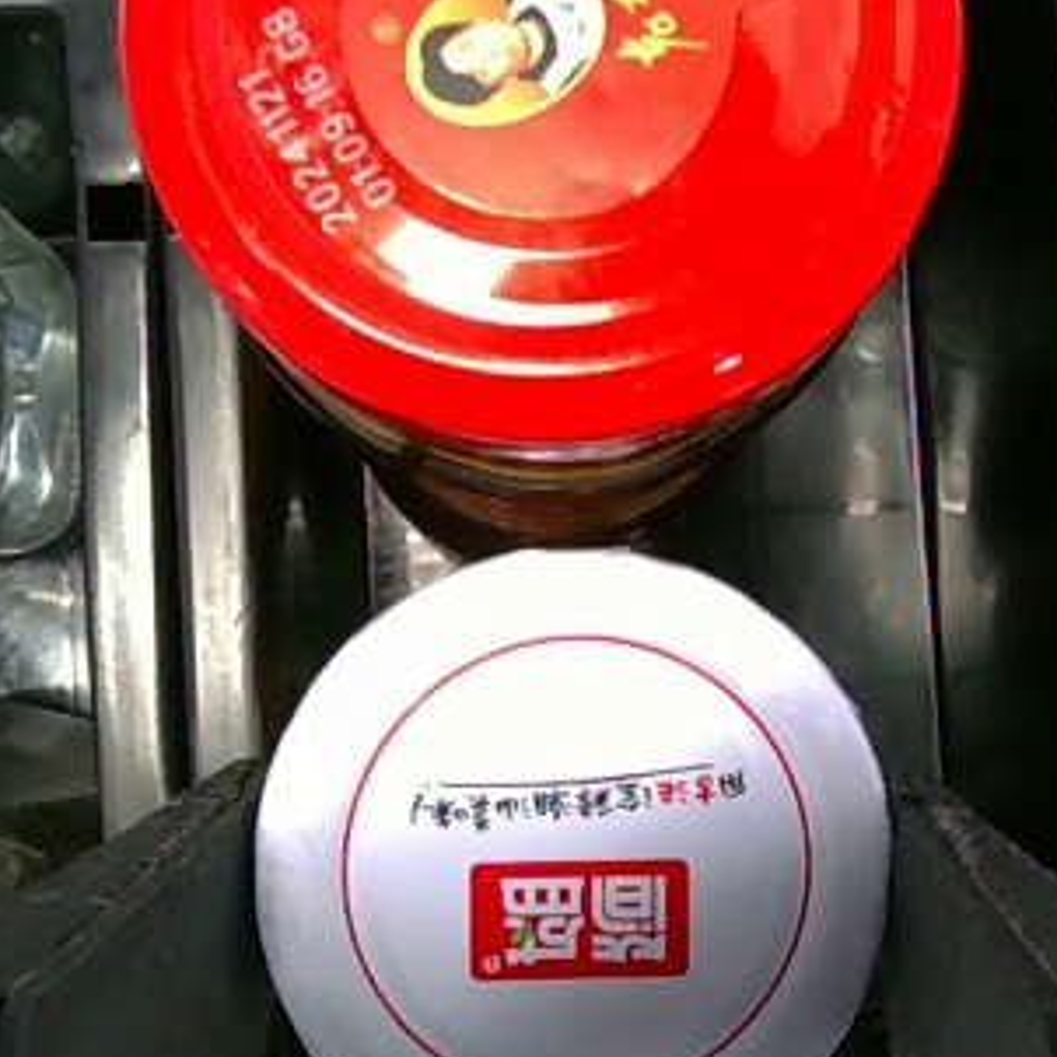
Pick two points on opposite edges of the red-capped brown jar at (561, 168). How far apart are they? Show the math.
True size ≈ 6.0 cm
Opposite edges: (148, 168), (939, 168)
Size in the image = 939 - 148 = 791 px
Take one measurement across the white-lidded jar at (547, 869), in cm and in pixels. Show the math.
True size ≈ 5.3 cm
Opposite edges: (257, 869), (887, 869)
Size in the image = 887 - 257 = 630 px
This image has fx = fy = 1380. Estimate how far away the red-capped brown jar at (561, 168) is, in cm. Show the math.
Distance = focal length * true size / size in the image = 1380 * 6.0 / 791 = 10.5 cm
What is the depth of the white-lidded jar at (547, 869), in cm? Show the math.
Distance = focal length * true size / size in the image = 1380 * 5.3 / 630 = 11.6 cm
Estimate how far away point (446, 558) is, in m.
0.24
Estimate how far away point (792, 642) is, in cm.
11.7
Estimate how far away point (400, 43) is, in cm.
10.2
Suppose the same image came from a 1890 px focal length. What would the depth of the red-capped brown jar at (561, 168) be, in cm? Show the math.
Distance = focal length * true size / size in the image = 1890 * 6.0 / 791 = 14.3 cm
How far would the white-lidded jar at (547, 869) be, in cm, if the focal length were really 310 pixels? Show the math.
Distance = focal length * true size / size in the image = 310 * 5.3 / 630 = 2.6 cm
